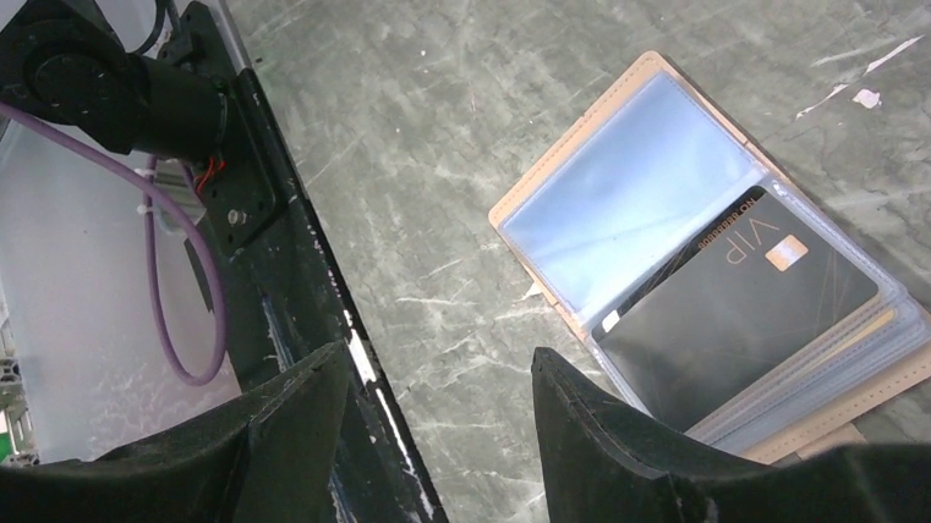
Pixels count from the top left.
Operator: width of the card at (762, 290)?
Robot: 5.0 cm
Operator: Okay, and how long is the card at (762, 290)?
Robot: 8.4 cm
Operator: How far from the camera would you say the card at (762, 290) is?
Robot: 18.6 cm
